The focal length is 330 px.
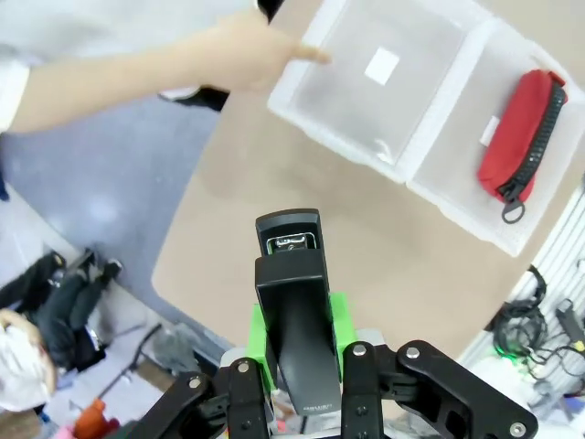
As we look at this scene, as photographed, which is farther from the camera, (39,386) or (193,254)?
(39,386)

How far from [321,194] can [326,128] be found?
10.4 cm

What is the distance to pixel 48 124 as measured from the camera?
278 millimetres

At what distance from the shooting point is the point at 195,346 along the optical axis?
5.458ft

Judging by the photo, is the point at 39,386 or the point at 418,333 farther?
the point at 39,386

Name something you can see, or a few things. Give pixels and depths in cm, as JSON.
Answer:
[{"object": "black stapler", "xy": [294, 303], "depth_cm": 12.0}]

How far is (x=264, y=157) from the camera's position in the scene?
524 millimetres

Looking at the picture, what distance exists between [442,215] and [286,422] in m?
1.754

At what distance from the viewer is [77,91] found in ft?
0.864

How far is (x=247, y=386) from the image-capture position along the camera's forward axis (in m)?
0.096

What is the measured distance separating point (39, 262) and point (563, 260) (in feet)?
8.066

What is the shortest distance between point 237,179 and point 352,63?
262mm

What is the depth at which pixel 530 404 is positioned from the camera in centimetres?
68.3

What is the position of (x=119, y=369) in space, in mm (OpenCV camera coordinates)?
(-1187, 990, 1911)

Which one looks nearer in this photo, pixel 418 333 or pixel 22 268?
pixel 418 333

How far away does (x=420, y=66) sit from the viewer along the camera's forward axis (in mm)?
441

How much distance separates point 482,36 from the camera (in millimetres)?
349

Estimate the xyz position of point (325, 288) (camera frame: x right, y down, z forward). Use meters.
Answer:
(0.012, 0.023, 0.118)
